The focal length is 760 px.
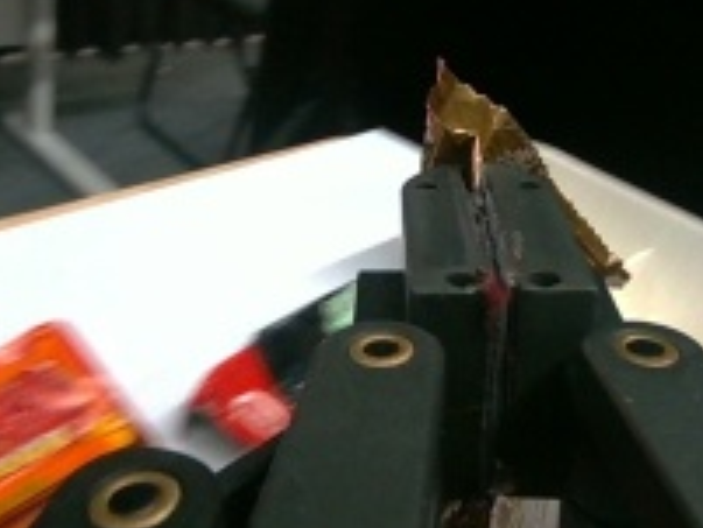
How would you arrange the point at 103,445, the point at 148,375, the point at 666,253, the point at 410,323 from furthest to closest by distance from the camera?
the point at 666,253, the point at 148,375, the point at 103,445, the point at 410,323

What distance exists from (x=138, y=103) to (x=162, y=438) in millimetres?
1975

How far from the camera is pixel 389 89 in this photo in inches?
63.80

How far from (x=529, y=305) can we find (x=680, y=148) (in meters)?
1.21

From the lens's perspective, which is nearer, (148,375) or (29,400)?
(29,400)

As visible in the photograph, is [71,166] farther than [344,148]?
Yes

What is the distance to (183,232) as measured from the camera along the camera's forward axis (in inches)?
20.53

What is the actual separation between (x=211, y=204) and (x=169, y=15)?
218.1cm

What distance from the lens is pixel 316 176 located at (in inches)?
24.96

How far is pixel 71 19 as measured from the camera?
2320 millimetres

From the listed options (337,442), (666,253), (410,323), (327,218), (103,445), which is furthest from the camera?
(327,218)

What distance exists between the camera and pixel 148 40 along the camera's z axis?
2.53 metres

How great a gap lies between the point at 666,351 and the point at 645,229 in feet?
1.51

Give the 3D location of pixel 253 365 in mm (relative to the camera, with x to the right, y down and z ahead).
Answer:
(-47, 49, 382)

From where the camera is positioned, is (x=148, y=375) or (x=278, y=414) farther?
(x=148, y=375)

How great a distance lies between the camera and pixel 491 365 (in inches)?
3.22

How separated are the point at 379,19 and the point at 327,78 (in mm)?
180

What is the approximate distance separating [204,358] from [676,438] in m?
0.38

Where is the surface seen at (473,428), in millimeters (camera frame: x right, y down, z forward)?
(13, 18, 83)

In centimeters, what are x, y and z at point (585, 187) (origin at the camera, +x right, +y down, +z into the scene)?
(16.4, -5.4, 51.7)

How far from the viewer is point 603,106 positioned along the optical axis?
4.125 ft

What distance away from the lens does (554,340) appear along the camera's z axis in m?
0.08

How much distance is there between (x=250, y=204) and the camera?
574mm
